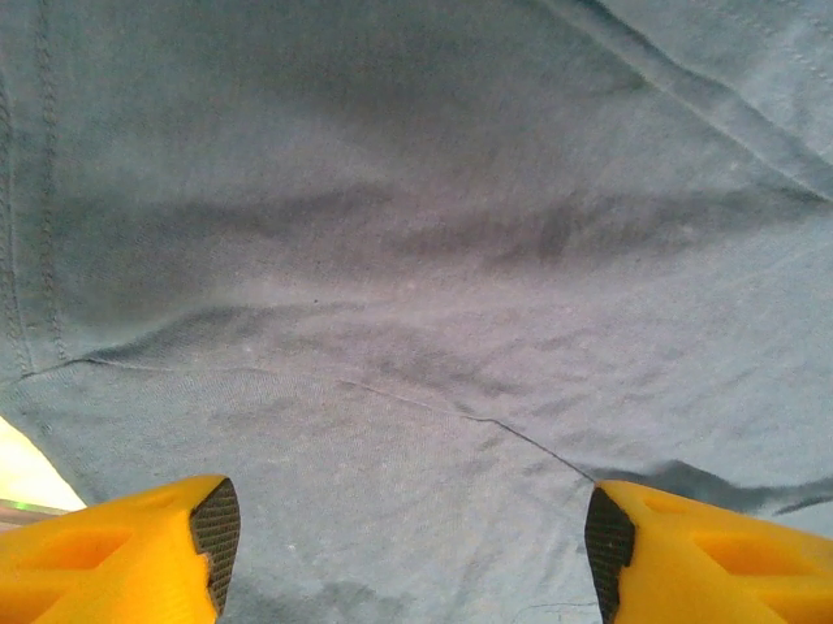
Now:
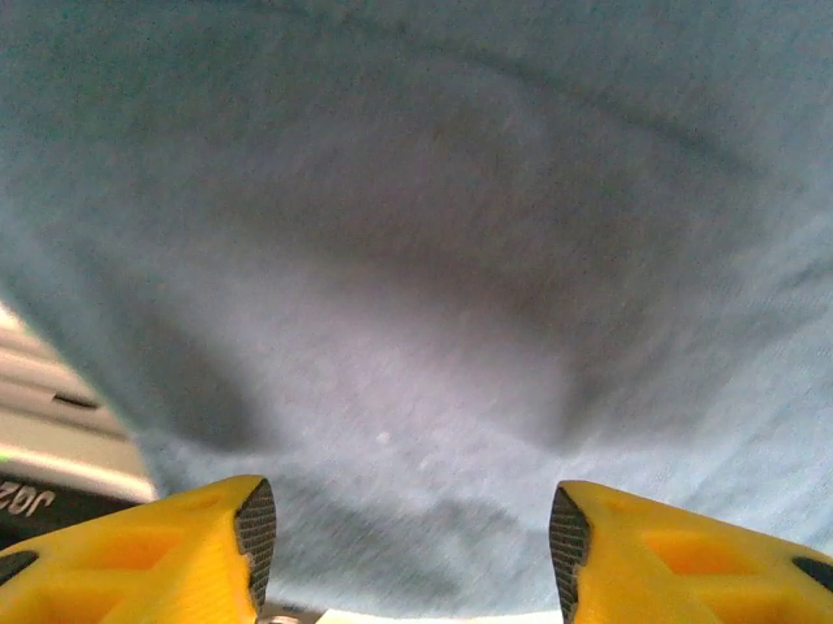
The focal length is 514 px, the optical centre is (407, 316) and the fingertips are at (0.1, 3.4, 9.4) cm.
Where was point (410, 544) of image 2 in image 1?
[309, 615]
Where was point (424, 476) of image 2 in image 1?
[317, 569]
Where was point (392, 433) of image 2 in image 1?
[297, 543]
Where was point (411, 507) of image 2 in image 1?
[309, 591]
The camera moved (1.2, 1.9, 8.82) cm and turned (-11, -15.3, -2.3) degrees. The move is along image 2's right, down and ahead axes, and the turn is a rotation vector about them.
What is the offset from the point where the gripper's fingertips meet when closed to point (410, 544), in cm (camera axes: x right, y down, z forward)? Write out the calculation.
In image 1: (309, 615)
Lens distortion: too large to triangulate
Depth by eye ~ 12.0 cm
Right of the camera = (x - centre x) * depth / focal length = (410 - 407) * 12.0 / 514 = 0.1 cm
Down from the camera = (y - centre y) * depth / focal length = (544 - 316) * 12.0 / 514 = 5.3 cm
From the fingertips = (right, down, depth) - fingertips = (0.1, 5.3, 12.0) - (0.1, 3.4, 9.4) = (0.0, 1.9, 2.6) cm
Would the fingertips close on that exact spot? no
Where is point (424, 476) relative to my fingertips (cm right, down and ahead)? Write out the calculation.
In image 1: (317, 569)
Lens distortion: small, but the parallax is too slight for a reliable depth
Depth by eye ~ 10.8 cm
Right of the camera = (x - centre x) * depth / focal length = (424 - 407) * 10.8 / 514 = 0.4 cm
Down from the camera = (y - centre y) * depth / focal length = (476 - 316) * 10.8 / 514 = 3.4 cm
From the fingertips = (right, down, depth) - fingertips = (0.4, 3.4, 10.8) - (0.1, 3.4, 9.4) = (0.3, 0.0, 1.4) cm
Would the fingertips close on that exact spot? maybe
